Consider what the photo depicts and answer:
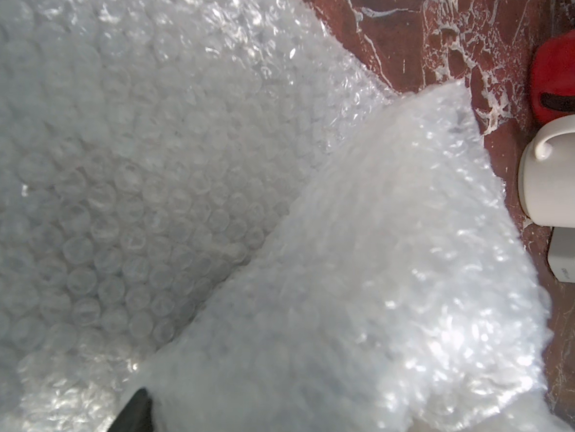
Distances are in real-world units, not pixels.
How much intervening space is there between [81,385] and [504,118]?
36.2cm

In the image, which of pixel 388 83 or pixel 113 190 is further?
pixel 388 83

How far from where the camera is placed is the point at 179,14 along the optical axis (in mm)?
113

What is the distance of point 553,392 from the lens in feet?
1.378

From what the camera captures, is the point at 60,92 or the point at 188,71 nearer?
the point at 60,92

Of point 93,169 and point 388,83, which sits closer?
point 93,169

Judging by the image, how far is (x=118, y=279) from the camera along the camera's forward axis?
0.116 m

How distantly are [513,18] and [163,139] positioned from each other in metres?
0.349

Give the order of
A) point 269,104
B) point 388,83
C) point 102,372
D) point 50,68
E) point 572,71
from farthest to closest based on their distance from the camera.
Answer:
point 572,71 → point 388,83 → point 269,104 → point 102,372 → point 50,68

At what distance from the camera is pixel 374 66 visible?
0.685 feet

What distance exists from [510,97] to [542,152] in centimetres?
5.3

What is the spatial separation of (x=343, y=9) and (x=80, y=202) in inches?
6.68

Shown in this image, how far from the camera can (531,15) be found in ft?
1.132

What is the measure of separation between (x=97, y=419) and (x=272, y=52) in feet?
0.524

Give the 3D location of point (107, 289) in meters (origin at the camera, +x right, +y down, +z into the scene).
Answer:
(-0.068, 0.026, 0.114)

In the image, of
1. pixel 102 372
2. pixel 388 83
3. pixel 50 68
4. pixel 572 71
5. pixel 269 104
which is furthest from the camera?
pixel 572 71

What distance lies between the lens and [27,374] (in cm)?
9.8

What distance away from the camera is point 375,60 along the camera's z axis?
0.209 m

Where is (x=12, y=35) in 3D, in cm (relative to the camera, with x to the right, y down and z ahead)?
(-7.9, -4.9, 8.3)

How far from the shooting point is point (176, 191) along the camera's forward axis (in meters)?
0.123

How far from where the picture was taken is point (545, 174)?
0.319 m

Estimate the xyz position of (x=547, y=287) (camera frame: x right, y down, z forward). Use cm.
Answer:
(27.5, 7.2, 39.6)

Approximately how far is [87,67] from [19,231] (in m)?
0.053
